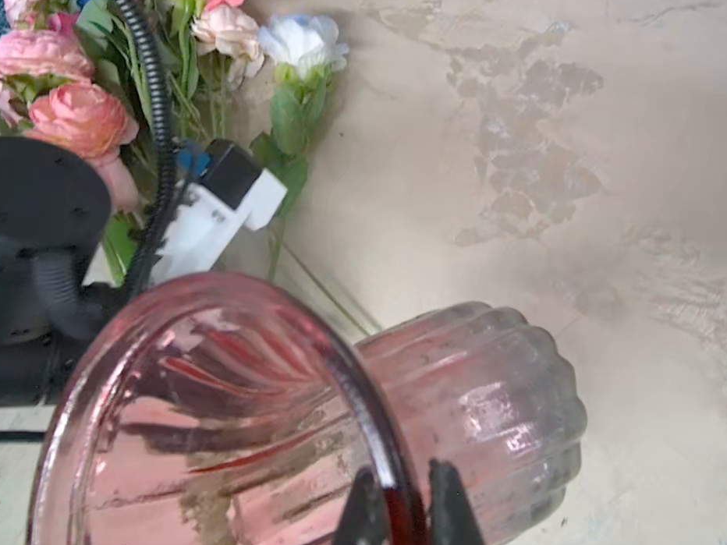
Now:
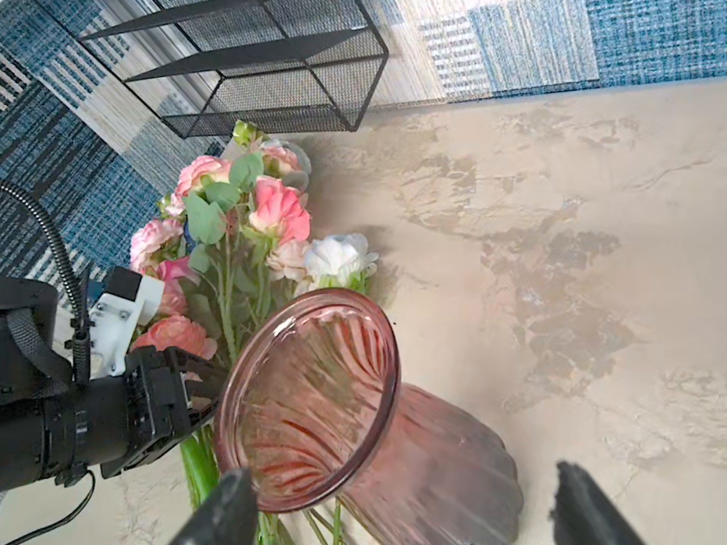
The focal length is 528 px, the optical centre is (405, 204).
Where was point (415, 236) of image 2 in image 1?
[373, 35]
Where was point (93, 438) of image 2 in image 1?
moved
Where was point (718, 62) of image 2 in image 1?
out of view
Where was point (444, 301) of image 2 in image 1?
[400, 117]
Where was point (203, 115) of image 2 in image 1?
out of view
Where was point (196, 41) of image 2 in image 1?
out of view
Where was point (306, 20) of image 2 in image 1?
out of view
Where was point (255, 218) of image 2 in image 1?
out of view
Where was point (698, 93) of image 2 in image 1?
out of view
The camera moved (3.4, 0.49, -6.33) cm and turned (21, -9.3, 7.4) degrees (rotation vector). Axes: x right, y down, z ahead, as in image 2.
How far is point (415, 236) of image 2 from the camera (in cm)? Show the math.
Match in image 1: (373, 35)
Lens distortion: small, but non-square pixels can throw off triangulation
Depth by eye ≈ 57.1 cm
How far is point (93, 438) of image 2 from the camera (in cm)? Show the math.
Match in image 1: it moved, so can't triangulate
Depth by eye ≈ 35.1 cm
